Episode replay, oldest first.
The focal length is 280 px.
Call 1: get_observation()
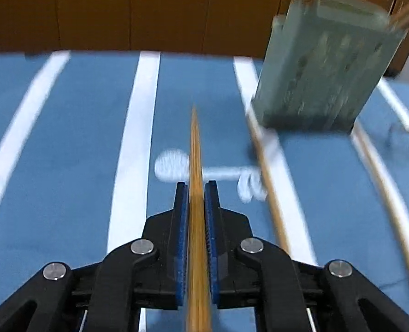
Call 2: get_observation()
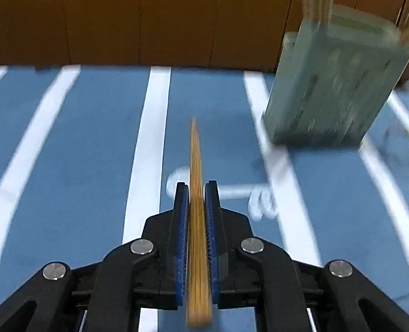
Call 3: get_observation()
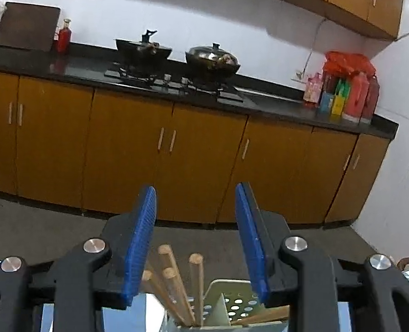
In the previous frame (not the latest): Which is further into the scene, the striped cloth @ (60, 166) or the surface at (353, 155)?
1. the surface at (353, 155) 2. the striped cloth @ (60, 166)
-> 1. the surface at (353, 155)
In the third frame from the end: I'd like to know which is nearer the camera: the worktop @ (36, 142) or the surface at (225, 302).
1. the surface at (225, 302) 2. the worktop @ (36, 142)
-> 1. the surface at (225, 302)
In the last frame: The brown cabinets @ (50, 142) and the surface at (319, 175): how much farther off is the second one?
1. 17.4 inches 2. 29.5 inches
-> 1. 17.4 inches
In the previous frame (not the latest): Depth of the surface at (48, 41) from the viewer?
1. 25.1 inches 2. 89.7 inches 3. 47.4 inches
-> 3. 47.4 inches
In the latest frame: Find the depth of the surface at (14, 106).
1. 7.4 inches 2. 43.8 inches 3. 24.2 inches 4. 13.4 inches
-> 2. 43.8 inches
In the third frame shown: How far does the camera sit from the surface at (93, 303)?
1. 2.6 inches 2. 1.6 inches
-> 1. 2.6 inches
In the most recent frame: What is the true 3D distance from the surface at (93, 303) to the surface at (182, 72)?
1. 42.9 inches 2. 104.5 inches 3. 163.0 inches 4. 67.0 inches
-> 4. 67.0 inches
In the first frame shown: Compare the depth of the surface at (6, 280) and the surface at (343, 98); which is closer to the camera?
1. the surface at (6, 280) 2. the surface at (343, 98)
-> 1. the surface at (6, 280)
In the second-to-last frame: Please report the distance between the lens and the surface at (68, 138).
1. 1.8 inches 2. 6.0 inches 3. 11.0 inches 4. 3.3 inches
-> 3. 11.0 inches
